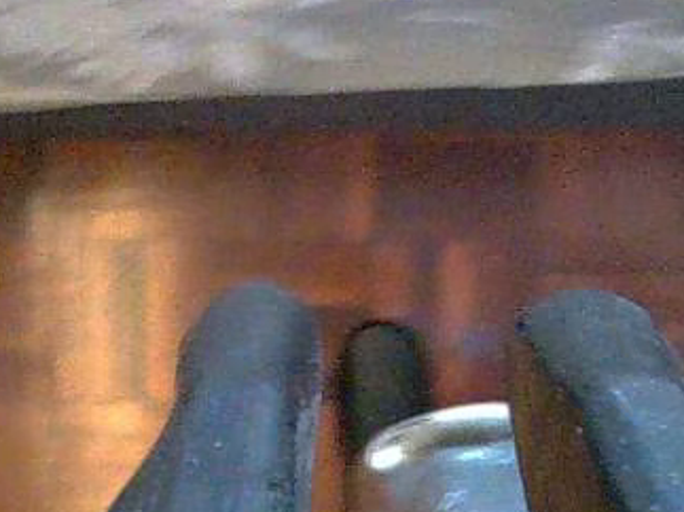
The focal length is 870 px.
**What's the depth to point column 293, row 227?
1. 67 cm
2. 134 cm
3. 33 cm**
1. 67 cm

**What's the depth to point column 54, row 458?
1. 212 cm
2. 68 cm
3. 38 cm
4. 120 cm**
2. 68 cm

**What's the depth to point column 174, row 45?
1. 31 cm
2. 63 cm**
1. 31 cm

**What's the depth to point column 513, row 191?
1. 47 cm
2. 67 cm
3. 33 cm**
2. 67 cm

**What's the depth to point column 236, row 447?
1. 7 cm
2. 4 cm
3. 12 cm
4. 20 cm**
1. 7 cm

